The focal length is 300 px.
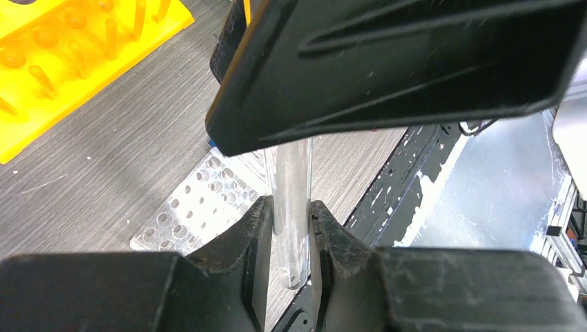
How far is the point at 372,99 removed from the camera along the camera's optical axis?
74 mm

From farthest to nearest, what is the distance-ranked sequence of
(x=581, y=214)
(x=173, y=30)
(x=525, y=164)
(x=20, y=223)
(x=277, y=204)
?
(x=581, y=214) → (x=525, y=164) → (x=173, y=30) → (x=20, y=223) → (x=277, y=204)

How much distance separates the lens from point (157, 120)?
1.062ft

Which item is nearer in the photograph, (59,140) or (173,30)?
(59,140)

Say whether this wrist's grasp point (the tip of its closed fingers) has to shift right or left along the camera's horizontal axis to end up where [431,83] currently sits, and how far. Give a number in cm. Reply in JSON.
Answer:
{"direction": "right", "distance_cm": 3.5}

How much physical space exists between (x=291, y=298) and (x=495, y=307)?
1.283 feet

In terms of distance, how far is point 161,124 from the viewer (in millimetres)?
325

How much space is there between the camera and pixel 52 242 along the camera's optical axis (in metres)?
0.27

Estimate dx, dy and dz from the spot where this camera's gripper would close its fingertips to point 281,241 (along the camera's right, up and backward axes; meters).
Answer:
(-0.004, -0.020, -0.003)

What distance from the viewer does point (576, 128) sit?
756mm

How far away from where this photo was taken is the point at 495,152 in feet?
2.15

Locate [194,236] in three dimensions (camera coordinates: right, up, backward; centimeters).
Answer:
(-10.9, -7.6, -33.1)

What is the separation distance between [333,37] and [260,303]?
8.5 cm

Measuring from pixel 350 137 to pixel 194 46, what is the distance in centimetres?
24.8

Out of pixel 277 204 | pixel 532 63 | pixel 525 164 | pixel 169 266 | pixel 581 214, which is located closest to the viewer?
pixel 169 266

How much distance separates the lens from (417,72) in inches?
2.76

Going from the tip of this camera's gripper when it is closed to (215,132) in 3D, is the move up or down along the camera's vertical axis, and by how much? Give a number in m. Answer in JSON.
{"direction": "up", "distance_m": 0.027}

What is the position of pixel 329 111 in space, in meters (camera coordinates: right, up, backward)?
(0.009, 0.014, -0.076)

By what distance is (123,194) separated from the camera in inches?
11.93

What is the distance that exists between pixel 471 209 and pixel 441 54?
625 millimetres

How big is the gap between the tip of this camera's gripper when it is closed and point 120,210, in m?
0.23

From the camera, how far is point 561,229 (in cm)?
74.2

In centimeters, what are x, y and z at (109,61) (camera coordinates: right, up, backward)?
(-18.2, 10.5, -29.2)

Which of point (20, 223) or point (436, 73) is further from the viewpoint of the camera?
point (20, 223)

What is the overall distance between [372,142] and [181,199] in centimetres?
30.1

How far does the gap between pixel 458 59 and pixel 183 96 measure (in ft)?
1.05

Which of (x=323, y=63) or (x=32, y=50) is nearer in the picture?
(x=323, y=63)
